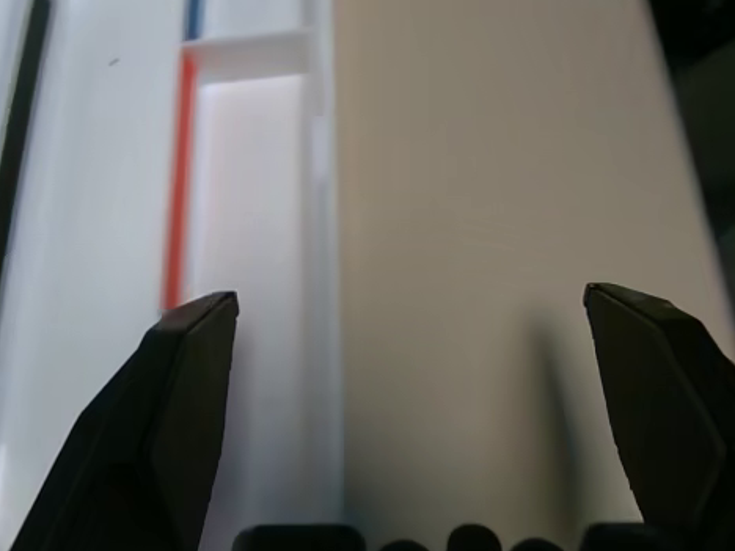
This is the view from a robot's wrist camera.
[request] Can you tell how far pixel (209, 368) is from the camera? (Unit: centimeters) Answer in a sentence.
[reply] From where the picture was taken, pixel (209, 368) is about 10.9 centimeters away.
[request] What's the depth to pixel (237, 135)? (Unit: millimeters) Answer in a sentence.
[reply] Pixel (237, 135) has a depth from the camera of 178 millimeters.
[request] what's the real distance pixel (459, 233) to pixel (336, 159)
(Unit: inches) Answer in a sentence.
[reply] Going straight from pixel (459, 233) to pixel (336, 159) covers 1.6 inches.
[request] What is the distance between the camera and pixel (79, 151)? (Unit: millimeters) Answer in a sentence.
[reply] Looking through the camera, pixel (79, 151) is about 176 millimeters away.
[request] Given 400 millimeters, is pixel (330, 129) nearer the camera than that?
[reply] yep
